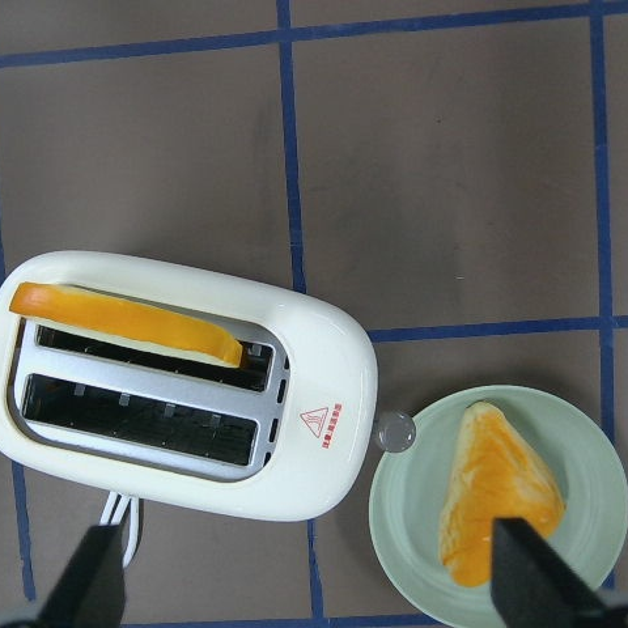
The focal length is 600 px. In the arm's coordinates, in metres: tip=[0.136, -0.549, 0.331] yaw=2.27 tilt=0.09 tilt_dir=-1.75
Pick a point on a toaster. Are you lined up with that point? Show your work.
Toaster: pixel (262, 438)
Spot straight below the gripper: (299, 414)
Offset right in the image ≈ -0.020 m
Offset up in the image ≈ -0.015 m
Image right, in the arm's axes = (cos(yaw), sin(yaw)) = (cos(2.27), sin(2.27)) = (-0.644, 0.765)
Image up, in the arm's axes = (-sin(yaw), cos(yaw)) = (-0.765, -0.644)
Move = offset right × image right + offset up × image up = -0.020 × (-0.644, 0.765) + (-0.015) × (-0.765, -0.644) = (0.024, -0.006) m
Target = tip + move = (0.136, -0.549) + (0.024, -0.006) = (0.160, -0.555) m
Length of the move = √(0.024² + (-0.006)²) = 0.025 m
Lined up (within 0.02 m)? 0.025 ≥ 0.02, so no
